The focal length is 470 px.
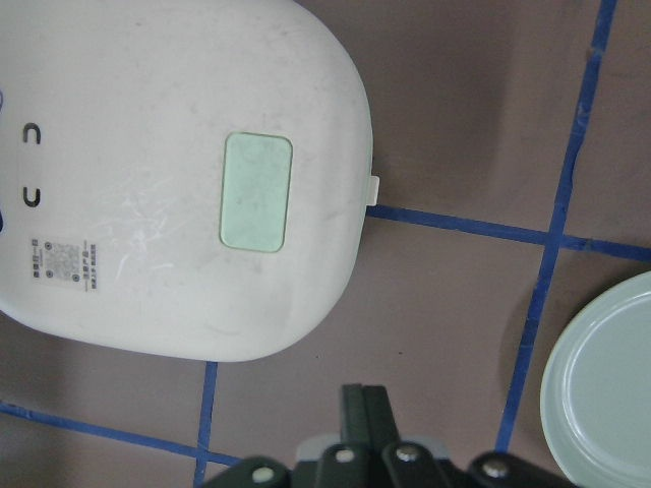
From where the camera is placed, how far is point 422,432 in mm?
388

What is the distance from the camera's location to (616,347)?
34.5 centimetres

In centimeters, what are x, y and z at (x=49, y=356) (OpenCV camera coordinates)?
(-25.6, 10.5, 42.4)

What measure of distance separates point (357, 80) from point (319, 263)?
3.00 inches

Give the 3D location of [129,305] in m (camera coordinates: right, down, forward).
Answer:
(-0.084, 0.027, 0.197)

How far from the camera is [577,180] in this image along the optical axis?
33.9cm

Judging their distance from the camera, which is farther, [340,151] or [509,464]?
[340,151]

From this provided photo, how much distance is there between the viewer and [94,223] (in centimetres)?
19.0

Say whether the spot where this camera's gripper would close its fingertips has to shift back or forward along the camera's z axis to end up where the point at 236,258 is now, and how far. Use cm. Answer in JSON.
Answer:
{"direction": "forward", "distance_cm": 2.7}

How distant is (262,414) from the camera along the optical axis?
0.405 meters

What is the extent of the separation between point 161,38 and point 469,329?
0.972ft

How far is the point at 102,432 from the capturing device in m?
0.430

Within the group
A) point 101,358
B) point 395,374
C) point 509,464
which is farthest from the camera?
point 101,358

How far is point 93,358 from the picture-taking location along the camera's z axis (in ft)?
1.372

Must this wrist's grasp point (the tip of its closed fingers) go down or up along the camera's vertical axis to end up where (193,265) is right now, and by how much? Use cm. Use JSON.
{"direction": "up", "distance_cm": 5.0}

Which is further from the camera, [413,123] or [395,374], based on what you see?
[395,374]

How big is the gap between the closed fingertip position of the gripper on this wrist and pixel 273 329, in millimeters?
56

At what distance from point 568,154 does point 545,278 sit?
0.092 metres

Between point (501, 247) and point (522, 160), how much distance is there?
0.216 feet

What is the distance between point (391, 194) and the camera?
1.178 feet

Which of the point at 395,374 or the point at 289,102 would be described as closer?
the point at 289,102

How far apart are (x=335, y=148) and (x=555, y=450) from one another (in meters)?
0.307

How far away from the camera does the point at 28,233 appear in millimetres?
195

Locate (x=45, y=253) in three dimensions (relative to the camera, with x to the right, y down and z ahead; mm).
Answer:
(-120, 5, 196)

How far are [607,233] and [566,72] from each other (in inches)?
4.70

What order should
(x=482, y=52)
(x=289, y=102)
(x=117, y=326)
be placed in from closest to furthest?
1. (x=289, y=102)
2. (x=117, y=326)
3. (x=482, y=52)

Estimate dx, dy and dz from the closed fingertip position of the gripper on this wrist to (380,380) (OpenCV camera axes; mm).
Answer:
(30, 55, 226)
